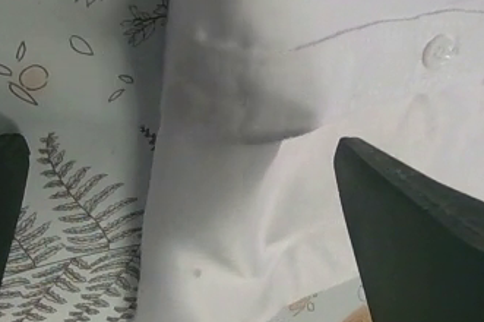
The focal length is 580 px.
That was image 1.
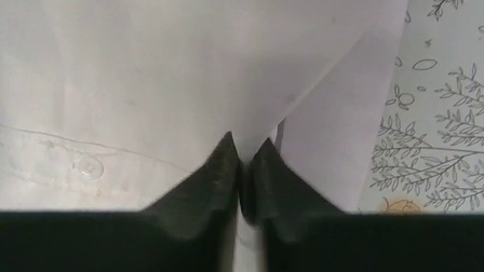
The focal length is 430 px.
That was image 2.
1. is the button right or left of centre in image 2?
left
